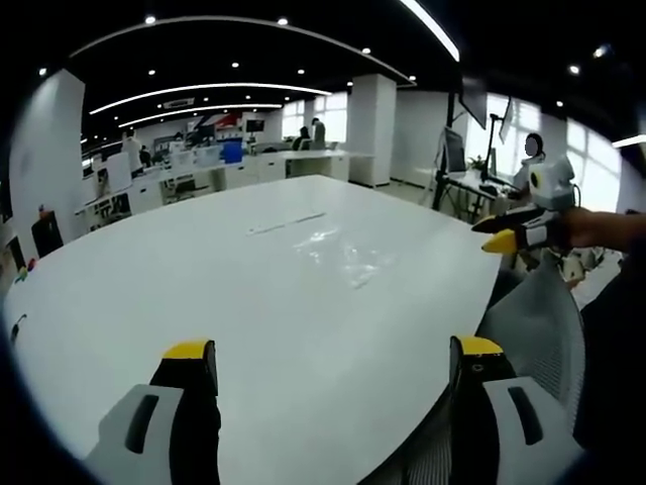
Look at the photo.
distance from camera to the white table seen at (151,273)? about 39.2 centimetres
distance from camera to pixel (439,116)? about 351.6 centimetres
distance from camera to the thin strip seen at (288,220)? about 68.9 centimetres
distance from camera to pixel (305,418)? about 18.3 centimetres
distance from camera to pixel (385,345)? about 28.5 centimetres
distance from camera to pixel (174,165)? about 171.0 centimetres
